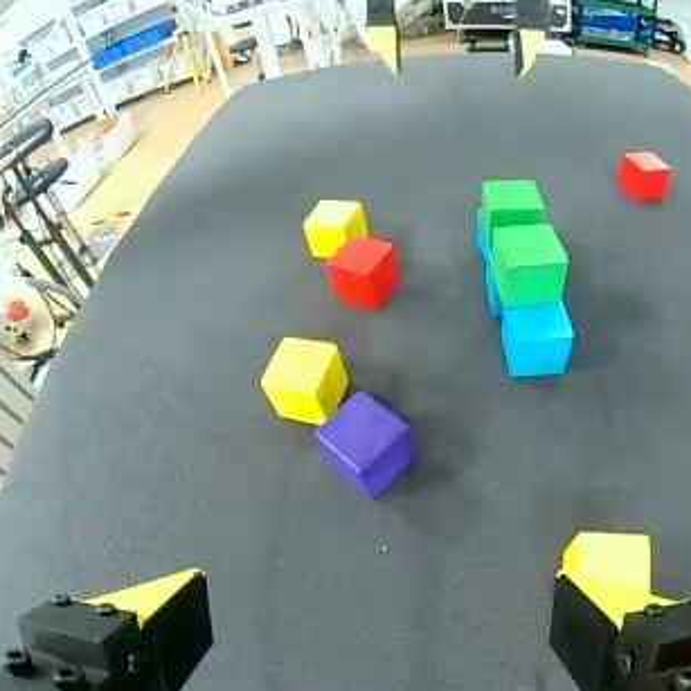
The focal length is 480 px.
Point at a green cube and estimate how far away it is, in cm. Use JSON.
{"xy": [530, 259], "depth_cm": 20.4}
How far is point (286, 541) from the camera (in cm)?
20.9
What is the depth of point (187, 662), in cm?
8.5
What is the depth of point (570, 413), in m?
0.23
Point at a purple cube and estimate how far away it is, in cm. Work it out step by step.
Pixel: (365, 437)
Edge pixels: (339, 469), (395, 414)
Size in the image = √((395 − 339)² + (469 − 414)²) = 78 px
Actual size ≈ 3.3 cm
Depth = focal length × actual size / size in the image = 480 × 3.3 / 78 = 20.3 cm
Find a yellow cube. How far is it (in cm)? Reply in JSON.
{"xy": [304, 381], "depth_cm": 21.7}
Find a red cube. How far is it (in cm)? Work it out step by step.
Pixel: (365, 268)
Edge pixels: (329, 273), (397, 273)
Size in the image = 397 − 329 = 68 px
Actual size ≈ 4.0 cm
Depth = focal length × actual size / size in the image = 480 × 4.0 / 68 = 28.2 cm
